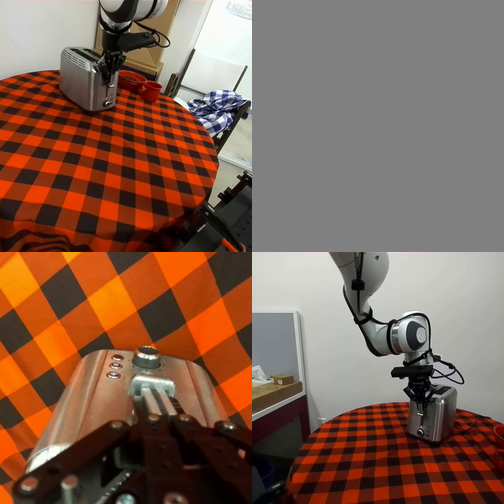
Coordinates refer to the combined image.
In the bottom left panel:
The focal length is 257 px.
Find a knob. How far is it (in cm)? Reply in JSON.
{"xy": [146, 357], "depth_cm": 21.8}
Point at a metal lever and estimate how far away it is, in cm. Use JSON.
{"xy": [152, 381], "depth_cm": 17.6}
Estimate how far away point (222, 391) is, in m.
0.29
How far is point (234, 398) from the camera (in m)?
0.29
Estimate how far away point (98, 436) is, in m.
0.11
